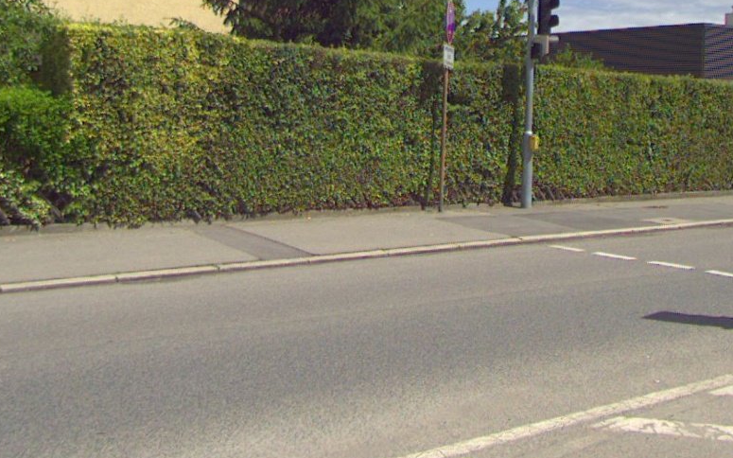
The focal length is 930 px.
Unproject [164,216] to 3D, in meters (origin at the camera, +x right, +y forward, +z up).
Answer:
(-2.40, 10.99, 0.15)

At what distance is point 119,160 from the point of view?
412 inches

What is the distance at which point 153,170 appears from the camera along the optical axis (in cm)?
1077

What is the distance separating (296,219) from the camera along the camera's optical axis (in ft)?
37.5

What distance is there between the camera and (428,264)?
908 cm

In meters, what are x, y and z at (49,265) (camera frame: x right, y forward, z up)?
(-2.84, 8.36, -0.31)

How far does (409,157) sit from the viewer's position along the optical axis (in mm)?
13048

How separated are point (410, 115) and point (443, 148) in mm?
756

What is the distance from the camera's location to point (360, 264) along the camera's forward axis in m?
9.07

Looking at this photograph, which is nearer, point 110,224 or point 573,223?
point 110,224

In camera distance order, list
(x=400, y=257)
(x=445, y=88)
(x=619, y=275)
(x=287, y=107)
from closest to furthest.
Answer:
(x=619, y=275) < (x=400, y=257) < (x=287, y=107) < (x=445, y=88)

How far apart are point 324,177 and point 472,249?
2.82 meters

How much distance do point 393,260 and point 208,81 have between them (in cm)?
334

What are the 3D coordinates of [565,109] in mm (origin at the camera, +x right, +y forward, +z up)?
(3163, 14832, 1829)

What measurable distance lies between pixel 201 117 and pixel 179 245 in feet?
6.81

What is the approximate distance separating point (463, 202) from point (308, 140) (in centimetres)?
281

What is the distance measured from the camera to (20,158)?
32.7 feet

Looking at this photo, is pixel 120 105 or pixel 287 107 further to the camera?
pixel 287 107

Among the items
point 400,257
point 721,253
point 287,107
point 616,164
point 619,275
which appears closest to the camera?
point 619,275

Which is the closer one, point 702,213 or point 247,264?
point 247,264

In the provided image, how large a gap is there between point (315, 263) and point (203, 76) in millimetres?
3058

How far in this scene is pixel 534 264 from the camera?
911 centimetres

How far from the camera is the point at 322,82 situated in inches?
474
